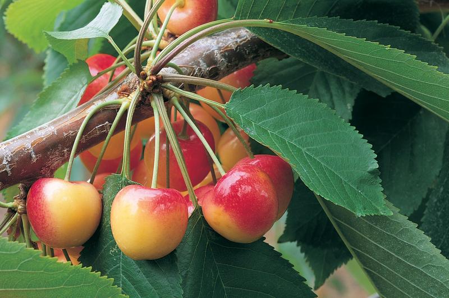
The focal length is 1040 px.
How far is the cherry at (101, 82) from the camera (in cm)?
42.0
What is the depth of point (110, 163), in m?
0.431
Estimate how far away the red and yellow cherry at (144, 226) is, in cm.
34.1
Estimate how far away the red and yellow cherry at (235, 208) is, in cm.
34.9
